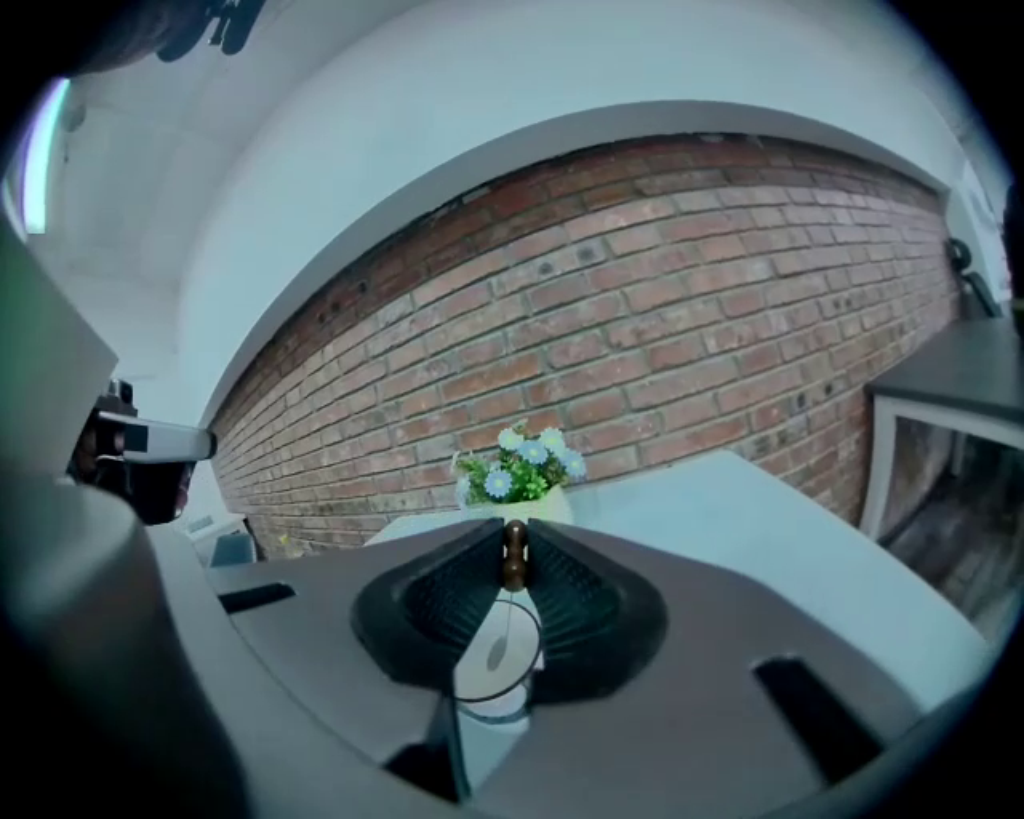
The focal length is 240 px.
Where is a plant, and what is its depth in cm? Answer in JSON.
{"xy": [532, 464], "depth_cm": 30.0}
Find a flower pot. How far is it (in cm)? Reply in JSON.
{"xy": [552, 507], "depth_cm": 32.6}
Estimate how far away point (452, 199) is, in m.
0.458
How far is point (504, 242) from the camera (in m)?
0.447
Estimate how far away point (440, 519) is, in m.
0.539
